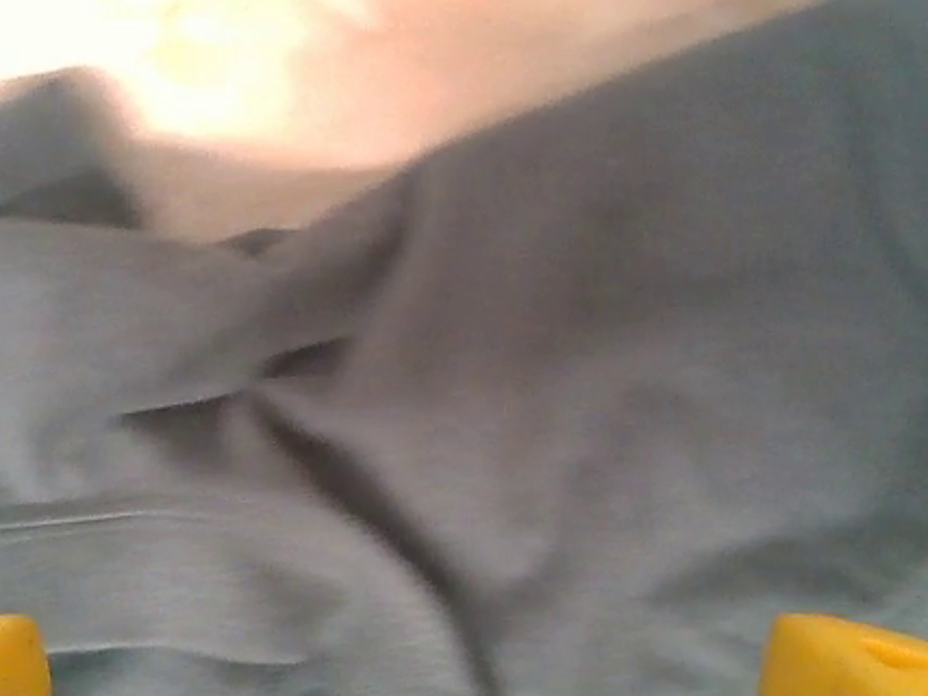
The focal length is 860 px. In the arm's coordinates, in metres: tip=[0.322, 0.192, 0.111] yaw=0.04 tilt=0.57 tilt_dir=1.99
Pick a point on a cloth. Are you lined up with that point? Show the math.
Cloth: at (127, 425)
Going straight down, the gripper lands at: (504, 528)
Error right in the picture: about -0.072 m
Error up in the picture: about 0.023 m
Picture right, in the arm's axes = (cos(yaw), sin(yaw)) = (cos(0.04), sin(0.04)) = (0.999, 0.040)
Picture up, in the arm's axes = (-sin(yaw), cos(yaw)) = (-0.040, 0.999)
Move = error right * picture right + error up * picture up = -0.072 * (0.999, 0.040) + 0.023 * (-0.040, 0.999) = (-0.073, 0.020) m
New position = tip + move = (0.322, 0.192) + (-0.073, 0.020) = (0.249, 0.212) m
Distance to move = sqrt((-0.073)^2 + 0.020^2) = 0.076 m
Lined up (within 0.02 m)? 0.076 >= 0.02, so no
